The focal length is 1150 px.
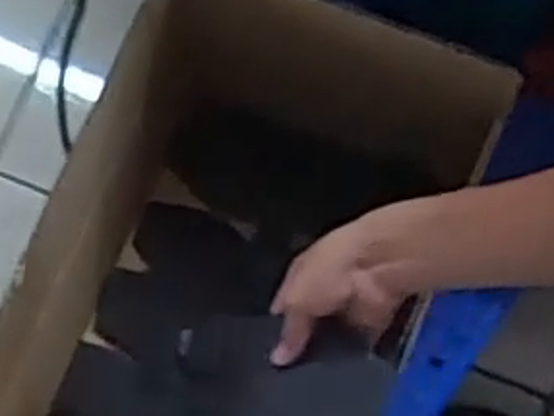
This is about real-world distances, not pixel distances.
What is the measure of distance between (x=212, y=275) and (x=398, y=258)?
1.368 feet

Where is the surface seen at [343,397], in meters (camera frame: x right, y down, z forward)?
(0.045, 0.127, 0.771)

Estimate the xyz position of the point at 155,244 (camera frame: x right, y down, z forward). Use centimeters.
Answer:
(-11.7, 3.5, 110.4)

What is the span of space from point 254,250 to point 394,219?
0.42 meters

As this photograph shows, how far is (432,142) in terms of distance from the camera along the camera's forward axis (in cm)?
112.1

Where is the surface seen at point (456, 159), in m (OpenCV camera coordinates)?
(0.172, -0.046, 1.130)

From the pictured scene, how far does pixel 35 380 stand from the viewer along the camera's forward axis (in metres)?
0.96

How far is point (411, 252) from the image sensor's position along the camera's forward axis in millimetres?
708

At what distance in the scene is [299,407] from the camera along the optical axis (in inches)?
30.93

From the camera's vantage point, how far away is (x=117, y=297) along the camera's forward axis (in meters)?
1.09

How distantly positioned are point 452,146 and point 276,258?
0.20 m

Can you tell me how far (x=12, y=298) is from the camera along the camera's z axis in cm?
83.9

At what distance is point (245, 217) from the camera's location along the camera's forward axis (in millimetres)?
1118

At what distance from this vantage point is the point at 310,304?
2.452 ft

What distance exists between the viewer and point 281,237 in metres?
1.12
